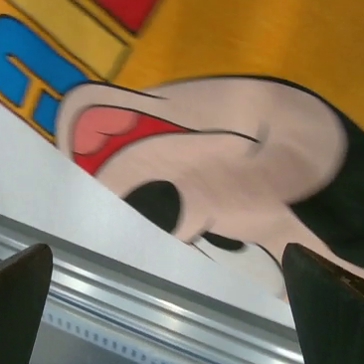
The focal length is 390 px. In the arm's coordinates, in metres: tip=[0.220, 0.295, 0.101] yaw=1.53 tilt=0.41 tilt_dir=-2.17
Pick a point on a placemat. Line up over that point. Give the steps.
Placemat: at (335, 41)
Going straight down, the gripper lands at: (220, 144)
Offset right in the image ≈ 0.045 m
Offset up in the image ≈ 0.061 m
Image right, in the arm's axes = (cos(yaw), sin(yaw)) = (cos(1.53), sin(1.53)) = (0.041, 0.999)
Image up, in the arm's axes = (-sin(yaw), cos(yaw)) = (-0.999, 0.041)
Move = offset right × image right + offset up × image up = 0.045 × (0.041, 0.999) + 0.061 × (-0.999, 0.041) = (-0.059, 0.047) m
Target = tip + move = (0.220, 0.295) + (-0.059, 0.047) = (0.161, 0.342) m
Length of the move = √((-0.059)² + 0.047²) = 0.075 m
Lined up before the move (within 0.02 m)? 0.075 ≥ 0.02, so no
